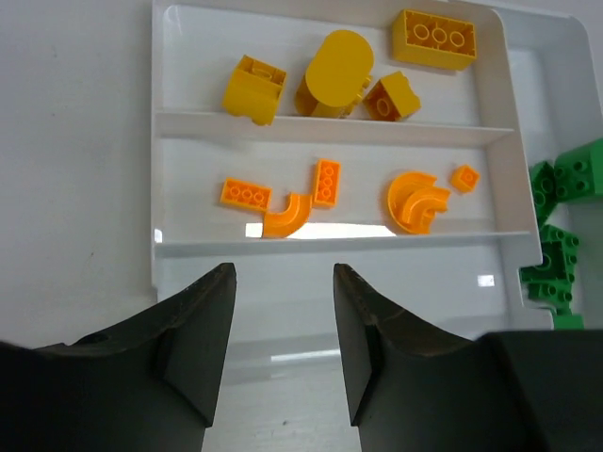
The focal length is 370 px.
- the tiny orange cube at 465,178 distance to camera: 28.6 cm
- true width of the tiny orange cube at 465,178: 2.0 cm
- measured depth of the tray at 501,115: 29.2 cm
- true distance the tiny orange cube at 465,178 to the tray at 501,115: 6.1 cm
